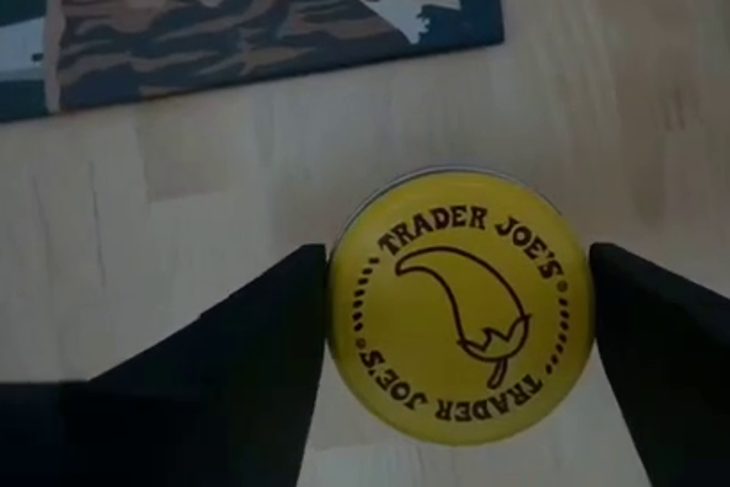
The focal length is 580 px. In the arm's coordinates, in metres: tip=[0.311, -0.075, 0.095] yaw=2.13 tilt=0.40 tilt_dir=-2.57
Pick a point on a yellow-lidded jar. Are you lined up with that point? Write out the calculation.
Yellow-lidded jar: pixel (460, 304)
Spot straight below the gripper: (459, 267)
Error right in the picture ≈ -0.001 m
Error up in the picture ≈ -0.004 m
Picture right, in the arm's axes = (cos(yaw), sin(yaw)) = (cos(2.13), sin(2.13)) = (-0.531, 0.848)
Picture up, in the arm's axes = (-sin(yaw), cos(yaw)) = (-0.848, -0.531)
Move = error right × picture right + error up × picture up = -0.001 × (-0.531, 0.848) + (-0.004) × (-0.848, -0.531) = (0.004, 0.001) m
Goal = tip + move = (0.311, -0.075) + (0.004, 0.001) = (0.315, -0.074) m
Distance to move = √(0.004² + 0.001²) = 0.004 m
Lined up (within 0.02 m)? 0.004 < 0.02, so yes
